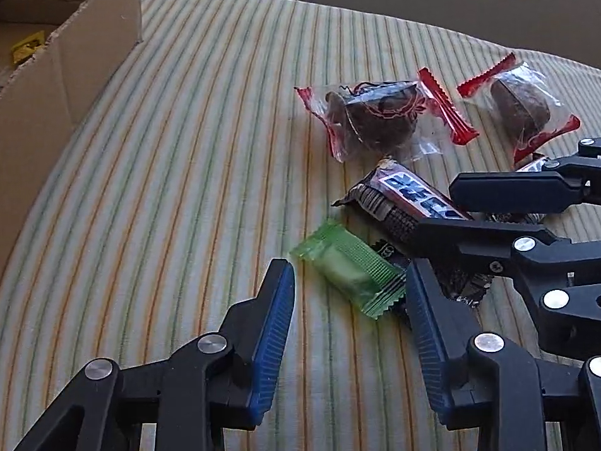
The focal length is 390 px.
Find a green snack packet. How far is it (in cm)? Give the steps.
Pixel: (374, 285)
Opposite edges: (336, 286), (369, 247)
Span in pixels = √((369 − 336)² + (286 − 247)²) = 51 px
True span ≈ 2.0 cm
Depth = focal length × true span / span in pixels = 390 × 2.0 / 51 = 15.3 cm
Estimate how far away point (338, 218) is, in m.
0.17
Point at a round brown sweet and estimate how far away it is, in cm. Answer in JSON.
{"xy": [521, 105], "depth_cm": 22.2}
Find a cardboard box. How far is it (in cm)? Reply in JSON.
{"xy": [72, 71], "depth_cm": 14.2}
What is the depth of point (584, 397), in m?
0.06
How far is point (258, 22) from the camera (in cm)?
25.9
